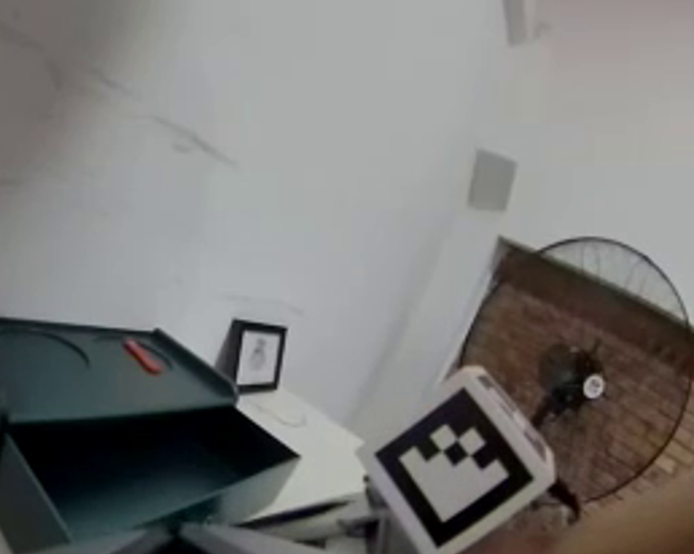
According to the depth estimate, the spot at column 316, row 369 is 93.5 cm from the camera.
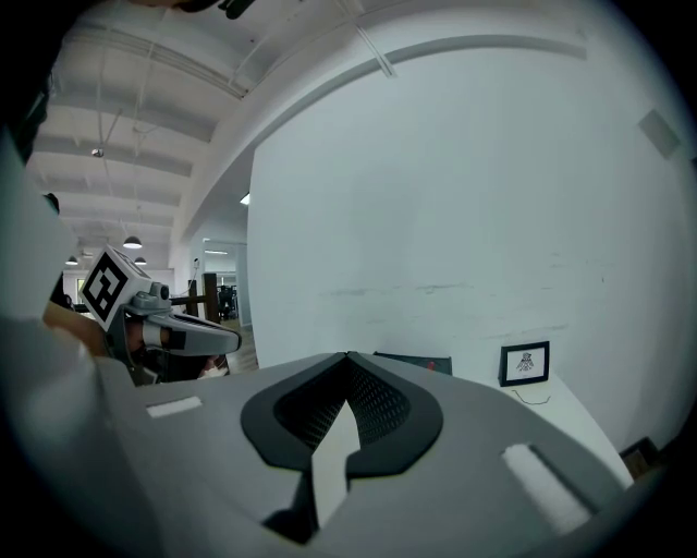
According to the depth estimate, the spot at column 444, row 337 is 42.0 cm from the camera.
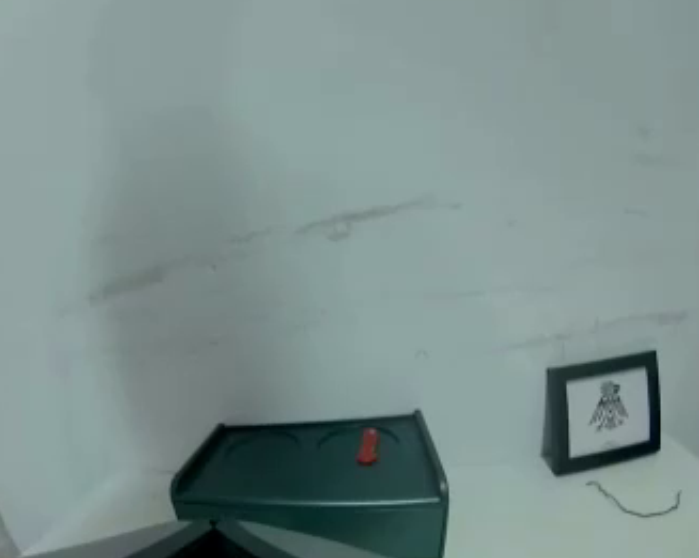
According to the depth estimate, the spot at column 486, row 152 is 35.1 cm from the camera.
